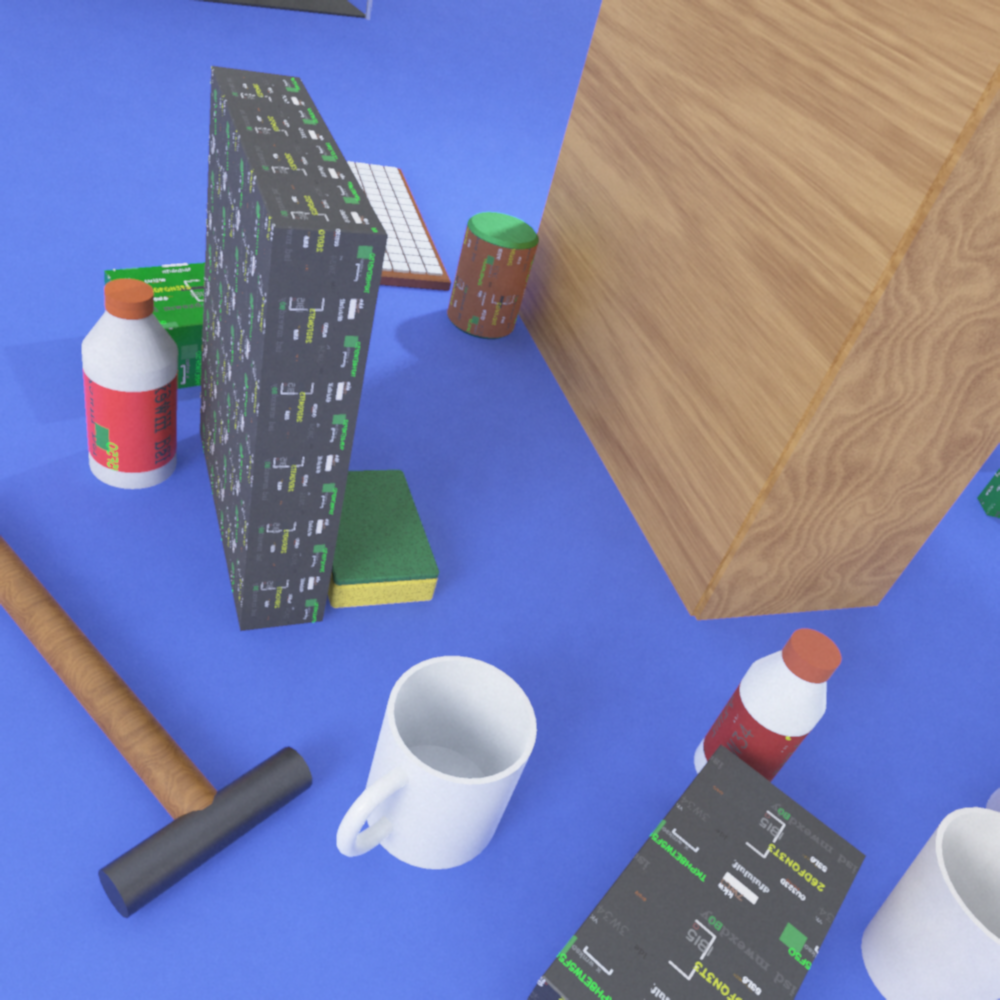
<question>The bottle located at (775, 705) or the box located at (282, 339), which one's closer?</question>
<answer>the box</answer>
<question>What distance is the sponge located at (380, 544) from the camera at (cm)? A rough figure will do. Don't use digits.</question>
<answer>sixty-three centimetres</answer>
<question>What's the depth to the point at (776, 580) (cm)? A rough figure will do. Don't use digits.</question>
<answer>sixty-nine centimetres</answer>
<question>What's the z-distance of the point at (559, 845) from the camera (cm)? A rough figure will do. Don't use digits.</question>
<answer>fifty-two centimetres</answer>
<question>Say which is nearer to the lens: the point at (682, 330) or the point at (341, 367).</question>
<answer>the point at (341, 367)</answer>
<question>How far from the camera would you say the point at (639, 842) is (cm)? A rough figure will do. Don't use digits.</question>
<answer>fifty-three centimetres</answer>
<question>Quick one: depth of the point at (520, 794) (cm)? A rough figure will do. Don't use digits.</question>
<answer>fifty-four centimetres</answer>
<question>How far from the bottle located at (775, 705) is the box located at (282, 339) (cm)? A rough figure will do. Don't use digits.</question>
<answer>thirty-four centimetres</answer>
